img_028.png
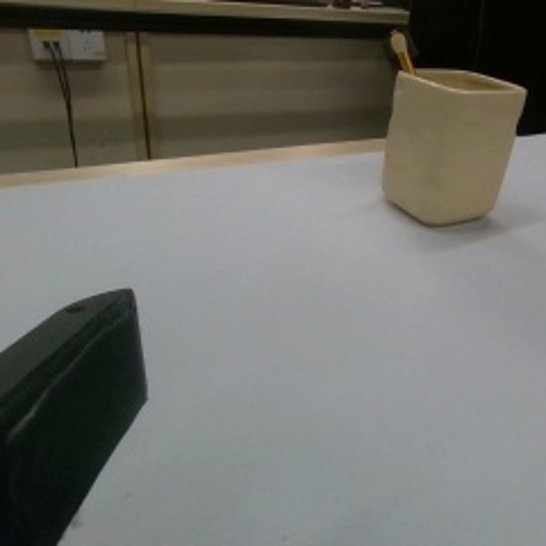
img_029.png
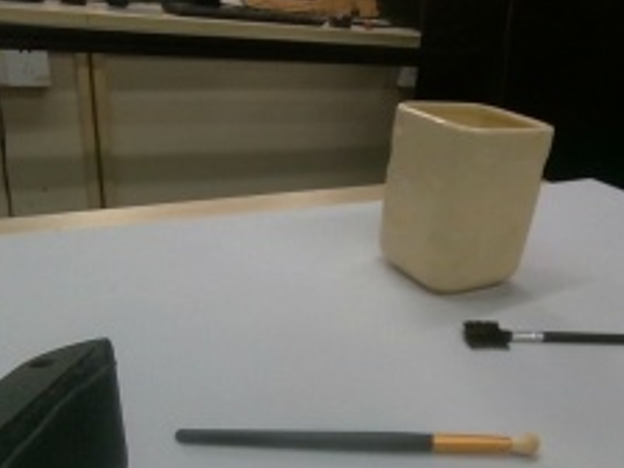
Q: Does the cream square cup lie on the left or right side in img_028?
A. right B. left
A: A.
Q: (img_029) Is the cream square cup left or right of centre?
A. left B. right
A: B.
